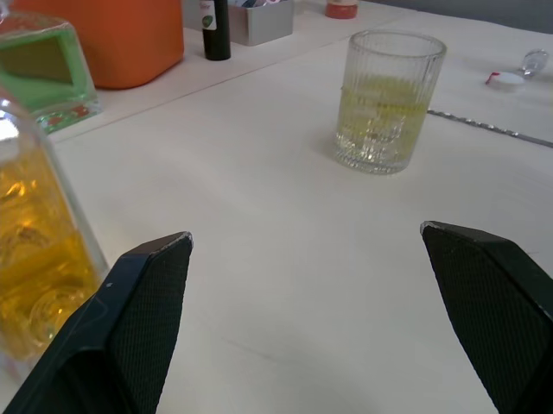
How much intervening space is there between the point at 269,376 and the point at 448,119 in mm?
316

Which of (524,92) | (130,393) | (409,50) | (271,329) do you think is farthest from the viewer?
(524,92)

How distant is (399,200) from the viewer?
0.823 feet

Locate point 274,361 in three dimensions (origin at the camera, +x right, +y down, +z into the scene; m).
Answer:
(-0.001, 0.073, 0.159)

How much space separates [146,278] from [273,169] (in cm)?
21.6

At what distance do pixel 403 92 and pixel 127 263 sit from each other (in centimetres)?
22.6

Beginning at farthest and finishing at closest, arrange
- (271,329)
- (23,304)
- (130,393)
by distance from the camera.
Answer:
(271,329) → (23,304) → (130,393)

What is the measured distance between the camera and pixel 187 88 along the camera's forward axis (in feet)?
1.327

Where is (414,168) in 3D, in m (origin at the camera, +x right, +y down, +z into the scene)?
(0.115, -0.031, 0.283)

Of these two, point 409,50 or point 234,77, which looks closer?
point 409,50

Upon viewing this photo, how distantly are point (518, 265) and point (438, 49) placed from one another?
227 mm

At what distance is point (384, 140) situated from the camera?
26.3 centimetres

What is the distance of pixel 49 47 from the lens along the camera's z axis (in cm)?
29.9

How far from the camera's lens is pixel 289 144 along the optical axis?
309mm

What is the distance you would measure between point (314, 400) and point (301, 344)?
0.087ft

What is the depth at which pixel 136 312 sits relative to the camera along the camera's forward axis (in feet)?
0.211

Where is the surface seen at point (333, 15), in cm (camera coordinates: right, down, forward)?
(11.0, -37.1, 65.5)

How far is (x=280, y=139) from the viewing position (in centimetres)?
31.6

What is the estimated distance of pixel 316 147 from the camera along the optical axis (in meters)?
0.306

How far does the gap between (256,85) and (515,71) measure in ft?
1.169

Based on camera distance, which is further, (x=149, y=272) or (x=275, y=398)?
(x=275, y=398)

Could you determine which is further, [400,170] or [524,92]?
[524,92]

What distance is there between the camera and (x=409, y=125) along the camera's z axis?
0.258 meters
